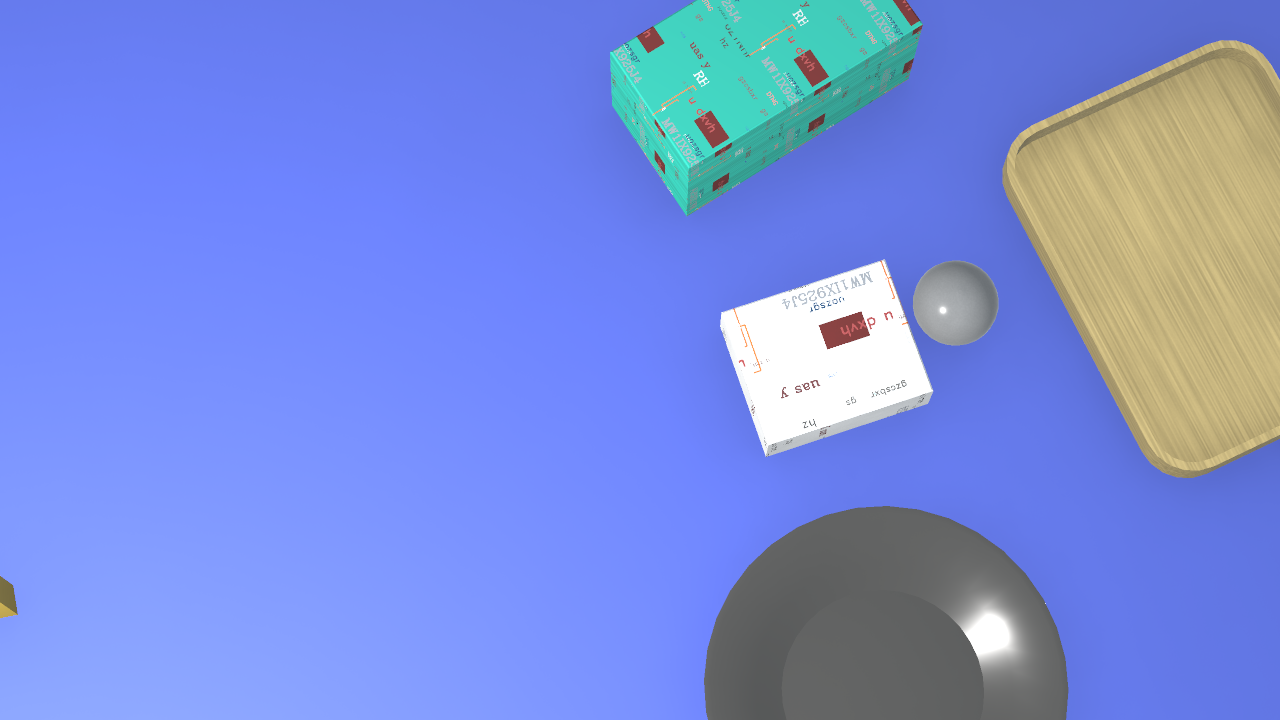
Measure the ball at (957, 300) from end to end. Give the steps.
Actual size ~ 3.9 cm
Edge pixels: (926, 332), (985, 273)
Size in pixels = sqrt((985 - 926)**2 + (332 - 273)**2) = 83 px
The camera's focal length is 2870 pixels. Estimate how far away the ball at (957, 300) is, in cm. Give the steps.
Depth = focal length * actual size / size in pixels = 2870 * 3.9 / 83 = 134.9 cm
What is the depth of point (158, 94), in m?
1.385
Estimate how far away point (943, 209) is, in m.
1.370
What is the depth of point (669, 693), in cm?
131.6
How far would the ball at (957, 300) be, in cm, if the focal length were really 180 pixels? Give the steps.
Depth = focal length * actual size / size in pixels = 180 * 3.9 / 83 = 8.5 cm
